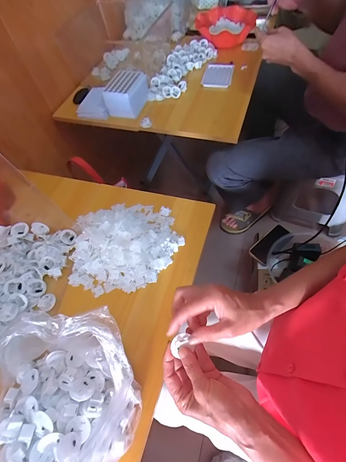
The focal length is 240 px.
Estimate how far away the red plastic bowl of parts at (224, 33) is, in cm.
89.8
